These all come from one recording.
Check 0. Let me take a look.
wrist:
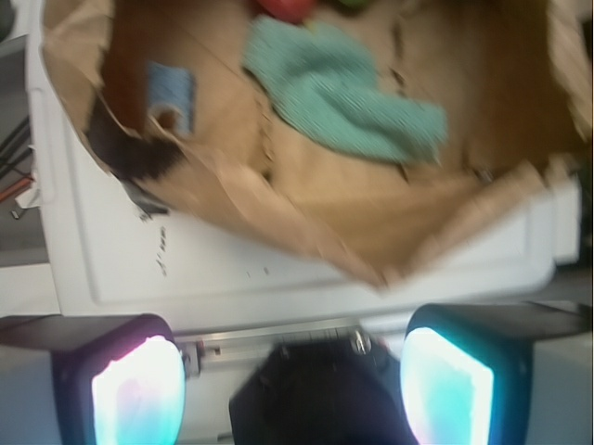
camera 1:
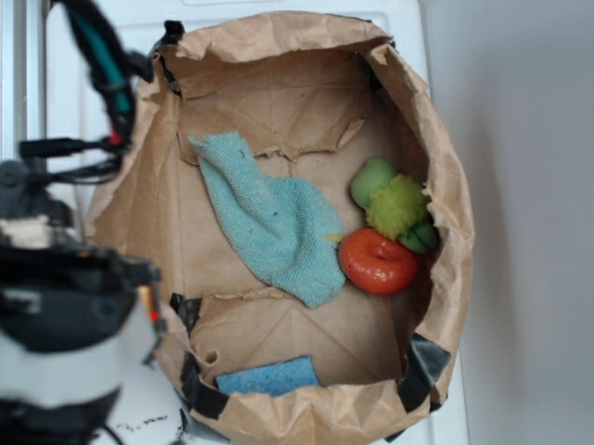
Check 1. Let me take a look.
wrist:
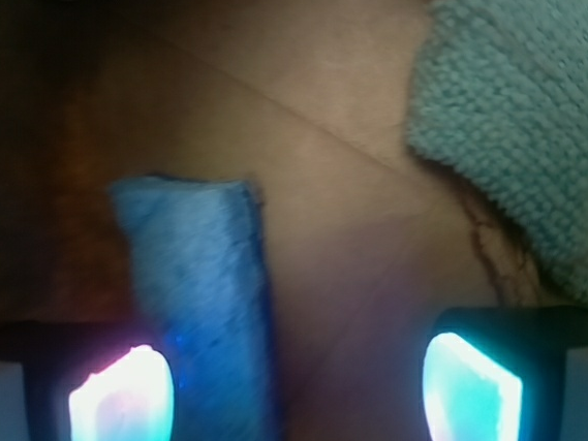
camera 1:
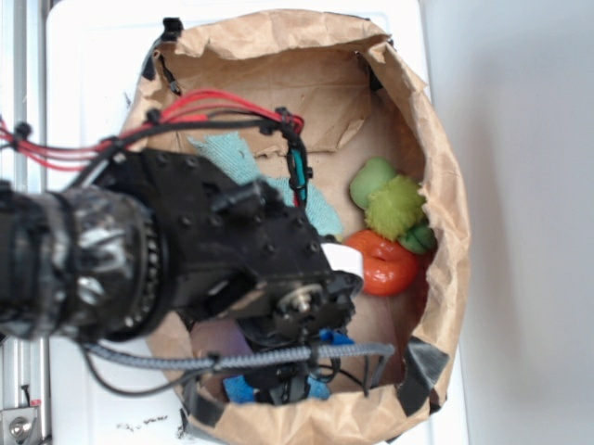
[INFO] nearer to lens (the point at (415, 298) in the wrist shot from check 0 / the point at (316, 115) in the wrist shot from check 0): The point at (316, 115) in the wrist shot from check 0.
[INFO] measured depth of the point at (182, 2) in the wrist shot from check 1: 92 millimetres.
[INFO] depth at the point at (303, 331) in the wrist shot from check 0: 221 millimetres.
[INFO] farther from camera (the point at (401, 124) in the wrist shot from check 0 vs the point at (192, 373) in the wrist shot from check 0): The point at (192, 373) in the wrist shot from check 0.
